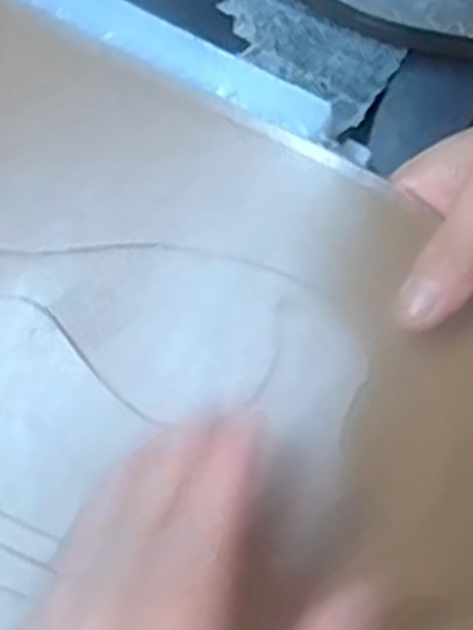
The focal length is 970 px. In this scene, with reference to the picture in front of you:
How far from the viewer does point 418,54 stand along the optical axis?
0.39 metres

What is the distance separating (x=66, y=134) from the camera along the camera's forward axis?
0.35 m

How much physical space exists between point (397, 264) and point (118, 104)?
11.8 cm

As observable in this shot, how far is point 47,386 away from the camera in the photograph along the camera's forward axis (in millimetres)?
329

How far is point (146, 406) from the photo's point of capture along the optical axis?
0.32 m

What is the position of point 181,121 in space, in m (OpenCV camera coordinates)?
(-0.020, -0.069, 0.342)

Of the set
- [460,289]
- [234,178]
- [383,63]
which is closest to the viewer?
[460,289]

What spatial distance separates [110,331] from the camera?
0.33m

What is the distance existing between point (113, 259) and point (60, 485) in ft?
0.24

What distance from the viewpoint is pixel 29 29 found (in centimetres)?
36.3

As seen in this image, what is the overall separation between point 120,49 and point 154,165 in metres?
0.05

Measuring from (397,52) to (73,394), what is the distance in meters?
0.19

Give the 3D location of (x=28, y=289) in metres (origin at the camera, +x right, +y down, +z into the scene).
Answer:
(-0.071, -0.009, 0.337)

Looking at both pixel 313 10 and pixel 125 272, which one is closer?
pixel 125 272

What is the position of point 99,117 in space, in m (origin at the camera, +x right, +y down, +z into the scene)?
(-0.050, -0.072, 0.350)

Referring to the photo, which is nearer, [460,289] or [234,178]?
[460,289]

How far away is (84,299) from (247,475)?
0.365 feet

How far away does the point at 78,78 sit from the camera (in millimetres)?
355

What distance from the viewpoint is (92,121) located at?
350 mm

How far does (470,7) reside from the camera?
1.223 feet

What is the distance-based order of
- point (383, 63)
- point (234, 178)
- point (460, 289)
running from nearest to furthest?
point (460, 289) < point (234, 178) < point (383, 63)

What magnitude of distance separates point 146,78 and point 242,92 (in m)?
0.04

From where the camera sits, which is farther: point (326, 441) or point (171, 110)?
point (171, 110)
